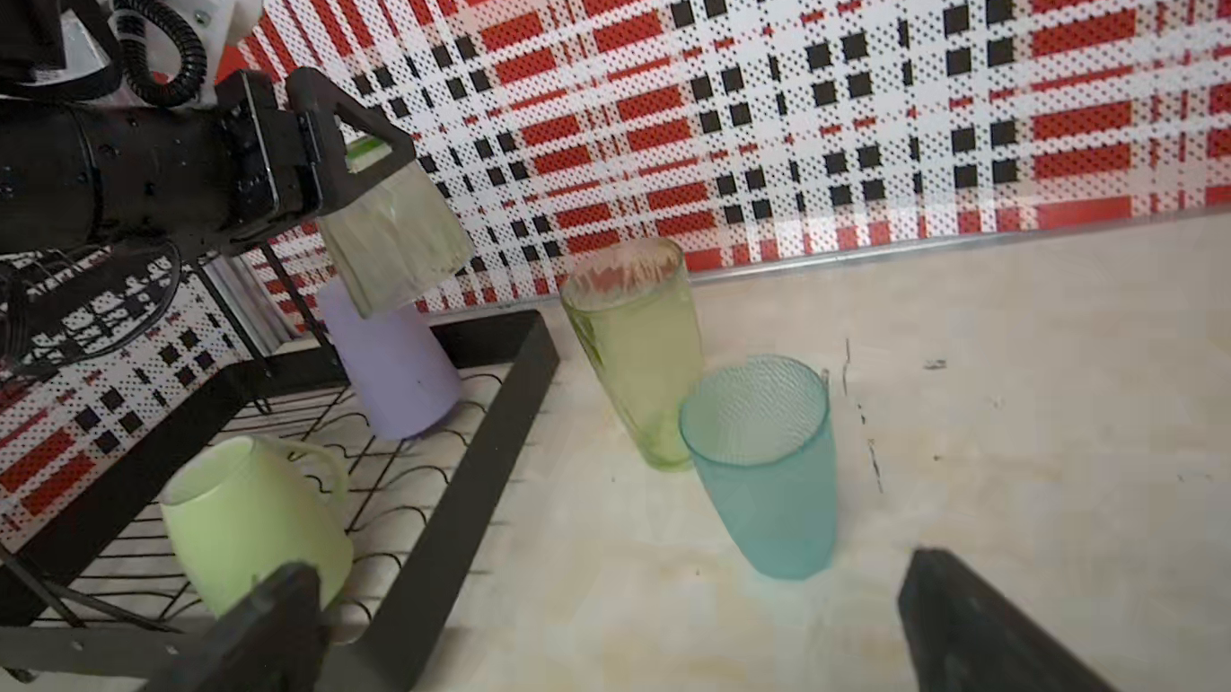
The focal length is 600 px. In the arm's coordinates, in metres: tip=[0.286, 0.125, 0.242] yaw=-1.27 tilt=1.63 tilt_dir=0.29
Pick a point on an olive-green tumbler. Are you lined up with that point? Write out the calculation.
Olive-green tumbler: at (394, 239)
Going straight down, the gripper lands: below the image
Error right in the image: about -0.144 m
Error up in the image: about 0.280 m
Image right, in the arm's axes = (cos(yaw), sin(yaw)) = (cos(-1.27), sin(-1.27)) = (0.296, -0.955)
Image up, in the arm's axes = (-sin(yaw), cos(yaw)) = (0.955, 0.296)
Move = error right * image right + error up * image up = -0.144 * (0.296, -0.955) + 0.280 * (0.955, 0.296) = (0.225, 0.220) m
Goal = tip + move = (0.286, 0.125) + (0.225, 0.220) = (0.511, 0.345) m
Length of the move = sqrt(0.225^2 + 0.220^2) = 0.315 m
Lined up (within 0.02 m)? 0.315 >= 0.02, so no
